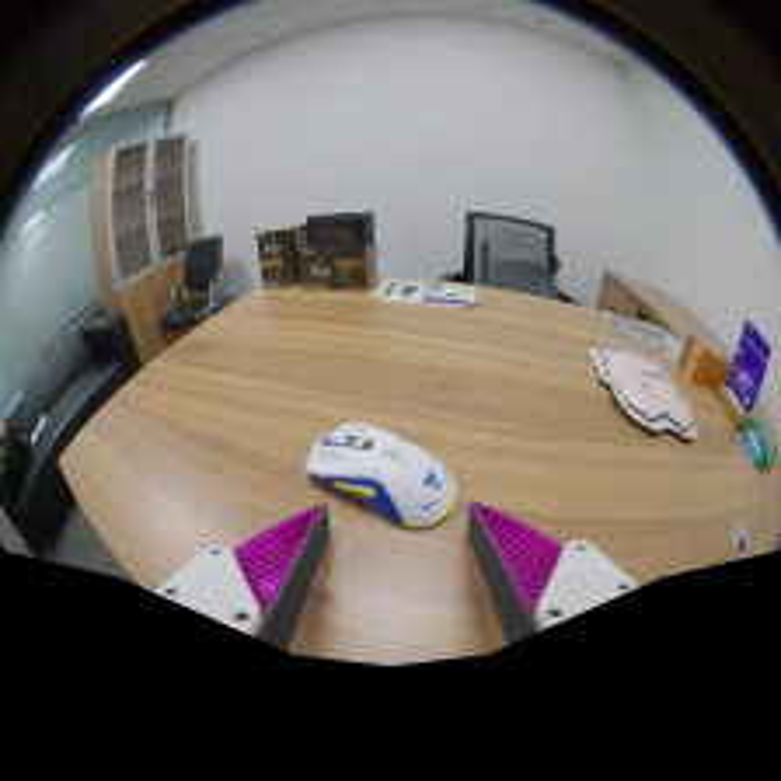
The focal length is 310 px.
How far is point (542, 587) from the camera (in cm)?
7.3
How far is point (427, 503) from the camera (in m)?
0.204
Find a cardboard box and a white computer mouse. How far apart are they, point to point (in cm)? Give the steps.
Cardboard box: at (350, 266), depth ≈ 58.9 cm
White computer mouse: at (381, 468), depth ≈ 20.8 cm
Gap across the image ≈ 31.7 cm
Depth gap = 58.9 - 20.8 = 38.1 cm
Distance = sqrt(gap across the image^2 + depth gap^2) = sqrt(31.7^2 + 38.1^2) = 49.6 cm
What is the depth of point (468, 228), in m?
1.194
